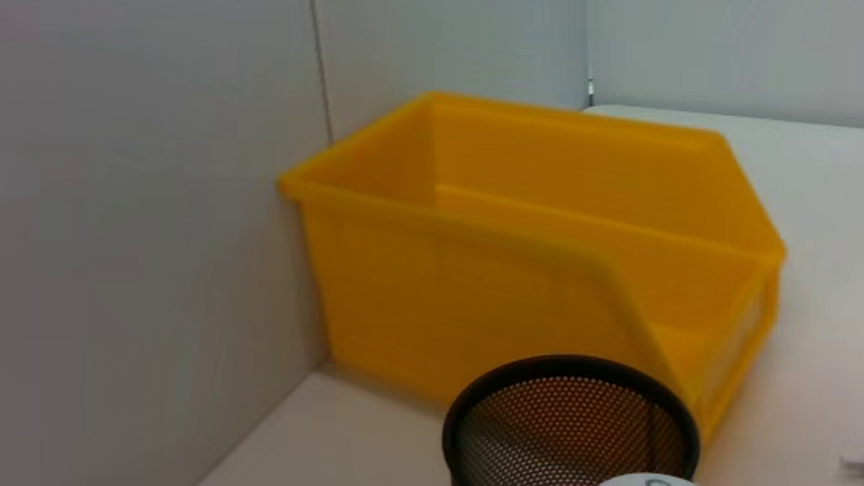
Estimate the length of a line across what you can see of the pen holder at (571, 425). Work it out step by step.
True span ≈ 8.0 cm
Edge pixels: (445, 420), (693, 420)
Apparent span = 693 - 445 = 248 px
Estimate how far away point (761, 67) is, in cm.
79.5
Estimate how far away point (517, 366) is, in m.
0.34
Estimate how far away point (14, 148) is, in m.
0.34
